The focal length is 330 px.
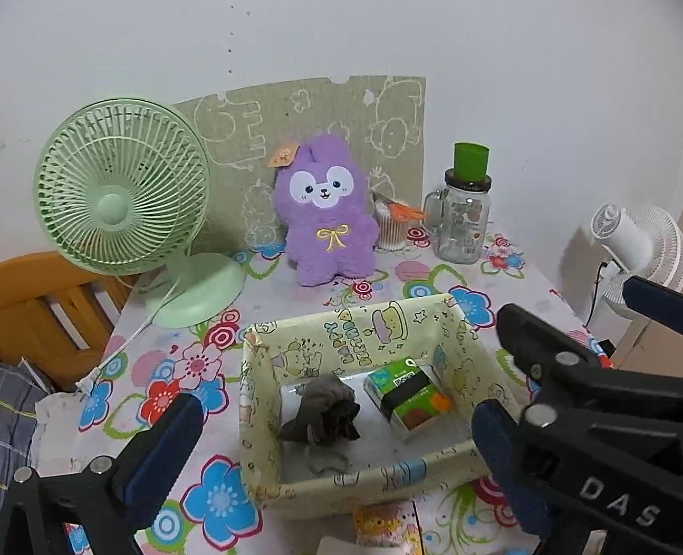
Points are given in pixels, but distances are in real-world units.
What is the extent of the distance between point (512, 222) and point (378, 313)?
519 mm

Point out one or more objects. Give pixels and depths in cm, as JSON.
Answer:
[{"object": "cream fabric basket", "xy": [274, 357], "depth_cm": 29.9}, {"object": "crumpled grey sock", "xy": [327, 410], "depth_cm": 25.6}]

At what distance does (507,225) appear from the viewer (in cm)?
65.0

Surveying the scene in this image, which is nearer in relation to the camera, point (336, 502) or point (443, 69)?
point (336, 502)

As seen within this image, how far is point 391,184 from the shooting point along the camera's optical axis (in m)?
0.562

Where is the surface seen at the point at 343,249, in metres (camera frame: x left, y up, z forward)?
(-0.003, 0.040, 0.458)

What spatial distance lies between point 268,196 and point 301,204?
0.117 metres

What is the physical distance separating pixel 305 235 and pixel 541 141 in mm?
525

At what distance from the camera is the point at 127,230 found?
28.9cm

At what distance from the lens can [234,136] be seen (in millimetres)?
467

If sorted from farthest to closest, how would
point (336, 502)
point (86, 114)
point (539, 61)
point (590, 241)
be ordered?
point (590, 241)
point (539, 61)
point (86, 114)
point (336, 502)

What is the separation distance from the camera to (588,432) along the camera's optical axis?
5.1 centimetres

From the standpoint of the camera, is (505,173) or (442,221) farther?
(505,173)

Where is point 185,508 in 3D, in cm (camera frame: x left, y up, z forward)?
(14.9, -21.6, 22.4)

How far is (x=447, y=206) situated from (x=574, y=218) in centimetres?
47.8

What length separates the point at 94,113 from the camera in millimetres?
217

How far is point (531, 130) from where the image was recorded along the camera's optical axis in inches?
20.54

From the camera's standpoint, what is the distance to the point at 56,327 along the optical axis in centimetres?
56.7
